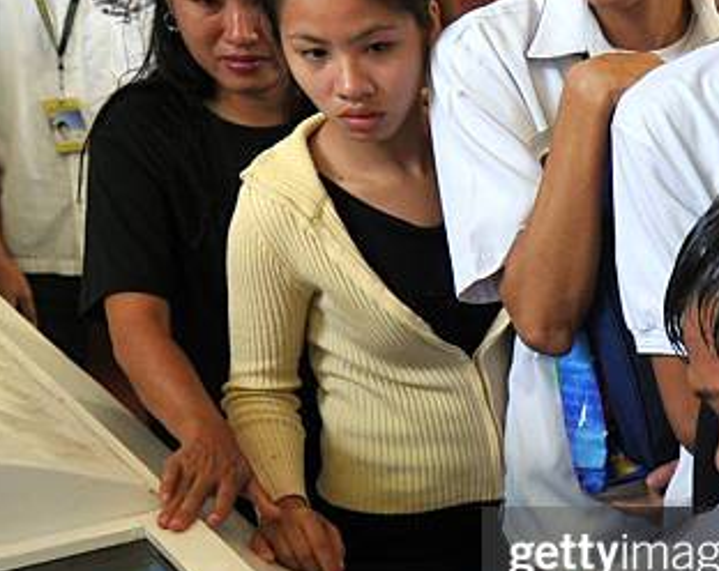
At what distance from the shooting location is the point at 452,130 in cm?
122

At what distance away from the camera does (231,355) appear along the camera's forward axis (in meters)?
1.35

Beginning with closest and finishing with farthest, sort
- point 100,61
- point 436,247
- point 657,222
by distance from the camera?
1. point 657,222
2. point 436,247
3. point 100,61

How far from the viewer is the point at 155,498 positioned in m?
1.11

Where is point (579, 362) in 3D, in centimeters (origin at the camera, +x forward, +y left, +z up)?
(120, -20, -7)

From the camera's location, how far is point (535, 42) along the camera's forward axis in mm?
1261

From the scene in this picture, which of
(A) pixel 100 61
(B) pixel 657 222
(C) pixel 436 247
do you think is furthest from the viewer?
(A) pixel 100 61

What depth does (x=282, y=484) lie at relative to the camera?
123 centimetres

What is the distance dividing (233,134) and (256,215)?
0.21m

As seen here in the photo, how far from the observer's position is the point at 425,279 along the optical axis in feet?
4.15

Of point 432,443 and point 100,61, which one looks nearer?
point 432,443

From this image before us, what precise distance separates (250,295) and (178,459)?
0.65ft

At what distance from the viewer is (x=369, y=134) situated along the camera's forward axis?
4.15 ft

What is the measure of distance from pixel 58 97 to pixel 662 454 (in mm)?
1173

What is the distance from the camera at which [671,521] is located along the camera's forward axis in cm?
112

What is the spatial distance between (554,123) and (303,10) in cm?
25

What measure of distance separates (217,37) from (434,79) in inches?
10.8

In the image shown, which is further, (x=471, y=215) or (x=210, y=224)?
(x=210, y=224)

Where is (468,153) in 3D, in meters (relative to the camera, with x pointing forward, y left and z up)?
(1.20, -0.10, 0.12)

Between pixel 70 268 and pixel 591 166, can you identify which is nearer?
pixel 591 166

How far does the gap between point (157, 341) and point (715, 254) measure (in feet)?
2.36

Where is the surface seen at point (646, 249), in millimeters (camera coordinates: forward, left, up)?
(1078, -230, 28)

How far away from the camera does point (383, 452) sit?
1290 mm
